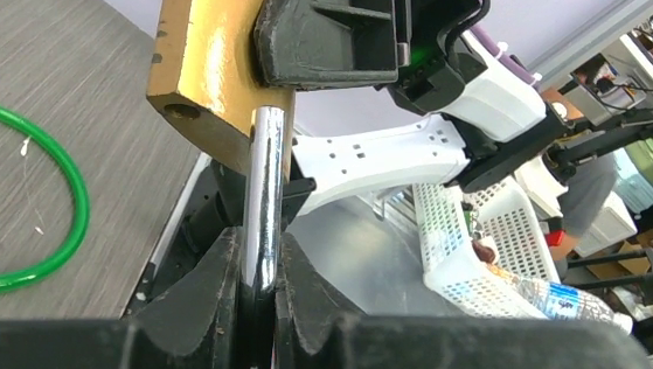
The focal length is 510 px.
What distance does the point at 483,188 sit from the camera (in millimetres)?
558

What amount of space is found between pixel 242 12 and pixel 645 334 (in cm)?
340.4

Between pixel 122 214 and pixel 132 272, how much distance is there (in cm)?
6.2

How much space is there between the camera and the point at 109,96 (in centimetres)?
54.3

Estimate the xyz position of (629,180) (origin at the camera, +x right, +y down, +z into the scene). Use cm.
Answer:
(250.2, -3.7, 453.3)

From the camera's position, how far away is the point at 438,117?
0.540 meters

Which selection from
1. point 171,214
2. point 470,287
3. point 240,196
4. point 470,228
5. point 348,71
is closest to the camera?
point 348,71

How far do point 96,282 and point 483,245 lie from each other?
66.8 cm

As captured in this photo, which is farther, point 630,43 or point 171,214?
point 630,43

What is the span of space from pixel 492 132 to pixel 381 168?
0.110 meters

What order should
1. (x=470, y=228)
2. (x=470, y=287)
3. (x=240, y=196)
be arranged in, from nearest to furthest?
(x=240, y=196), (x=470, y=287), (x=470, y=228)

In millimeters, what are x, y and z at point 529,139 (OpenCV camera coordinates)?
(193, -43, 511)

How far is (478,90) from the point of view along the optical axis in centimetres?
40.5

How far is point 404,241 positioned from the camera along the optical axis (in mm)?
823

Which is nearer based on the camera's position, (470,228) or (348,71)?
(348,71)

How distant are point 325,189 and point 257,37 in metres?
0.323

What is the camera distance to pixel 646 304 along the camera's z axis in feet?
10.224

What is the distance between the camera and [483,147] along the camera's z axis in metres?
0.531

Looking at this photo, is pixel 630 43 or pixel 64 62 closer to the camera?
pixel 64 62

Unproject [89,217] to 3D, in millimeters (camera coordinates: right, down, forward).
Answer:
(-213, 30, 432)

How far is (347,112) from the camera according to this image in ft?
2.501

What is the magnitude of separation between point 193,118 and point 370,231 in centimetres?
66.5

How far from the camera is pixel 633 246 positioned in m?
4.250
